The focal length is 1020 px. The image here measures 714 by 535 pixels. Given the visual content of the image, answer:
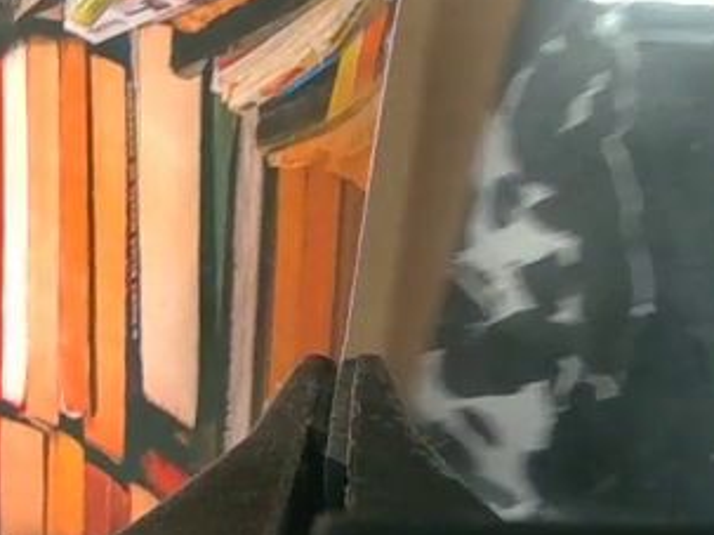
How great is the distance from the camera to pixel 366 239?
0.20 m

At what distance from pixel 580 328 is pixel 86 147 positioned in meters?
0.11

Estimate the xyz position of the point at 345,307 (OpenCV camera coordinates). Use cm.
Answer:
(-0.2, 0.8, 19.9)

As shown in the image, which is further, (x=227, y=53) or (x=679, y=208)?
(x=227, y=53)

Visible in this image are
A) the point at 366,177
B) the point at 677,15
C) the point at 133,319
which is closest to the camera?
the point at 677,15

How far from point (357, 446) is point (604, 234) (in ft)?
0.29

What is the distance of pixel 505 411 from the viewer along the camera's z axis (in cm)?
19.0

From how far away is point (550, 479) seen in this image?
0.19 m

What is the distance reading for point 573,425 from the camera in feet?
0.61

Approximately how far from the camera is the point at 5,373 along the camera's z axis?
0.772ft

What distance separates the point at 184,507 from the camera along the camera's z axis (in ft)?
0.29

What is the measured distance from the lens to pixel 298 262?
201 millimetres

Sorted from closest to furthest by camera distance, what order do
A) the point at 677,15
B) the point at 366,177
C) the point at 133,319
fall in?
1. the point at 677,15
2. the point at 366,177
3. the point at 133,319

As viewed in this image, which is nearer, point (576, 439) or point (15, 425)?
point (576, 439)

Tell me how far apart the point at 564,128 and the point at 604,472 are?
0.205 ft

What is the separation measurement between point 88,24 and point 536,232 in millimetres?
102

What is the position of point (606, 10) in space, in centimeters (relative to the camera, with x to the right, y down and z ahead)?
(4.3, -4.4, 17.2)

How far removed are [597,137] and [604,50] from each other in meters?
0.01

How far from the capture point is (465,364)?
0.19 metres

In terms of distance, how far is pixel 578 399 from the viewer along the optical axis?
184 mm

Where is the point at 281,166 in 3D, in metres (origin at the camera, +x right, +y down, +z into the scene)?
(-0.014, -0.020, 0.199)

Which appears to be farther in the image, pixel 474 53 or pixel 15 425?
pixel 15 425
